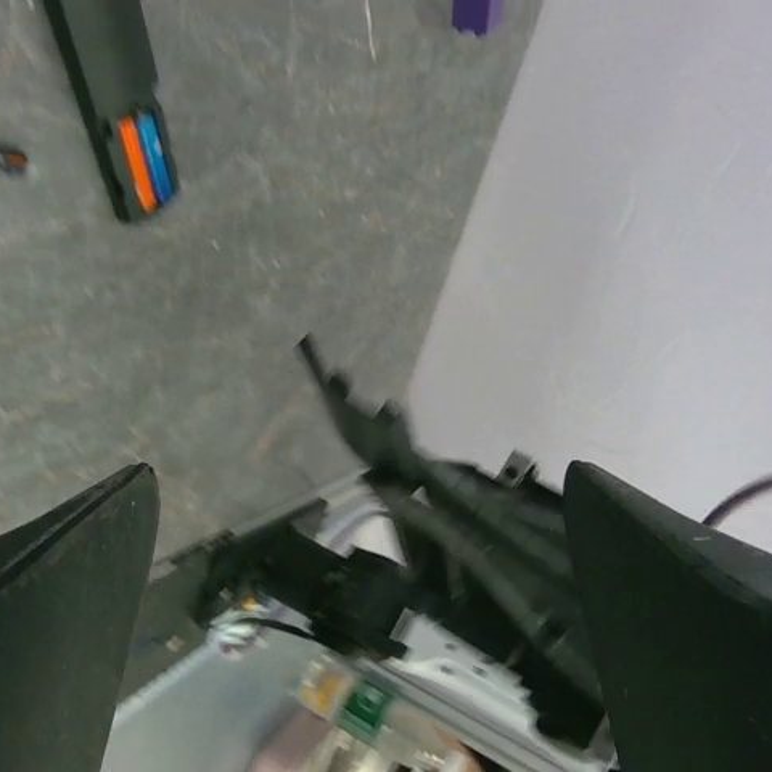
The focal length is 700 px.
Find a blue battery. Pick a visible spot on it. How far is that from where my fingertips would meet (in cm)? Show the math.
Where the fingertips would meet: pixel (359, 475), depth ≈ 14.9 cm
Blue battery: pixel (145, 124), depth ≈ 30.2 cm
Forward = object depth − fingertip depth = 30.2 − 14.9 = 15.3 cm
Right of the fingertips ≈ -9.5 cm
Down from the fingertips ≈ -13.4 cm
Straight-line distance = √(forward² + right² + down²) = √(15.3² + (-9.5)² + (-13.4)²) = 22.4 cm
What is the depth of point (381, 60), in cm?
48.6
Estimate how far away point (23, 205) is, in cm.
27.6
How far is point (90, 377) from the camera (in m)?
0.35
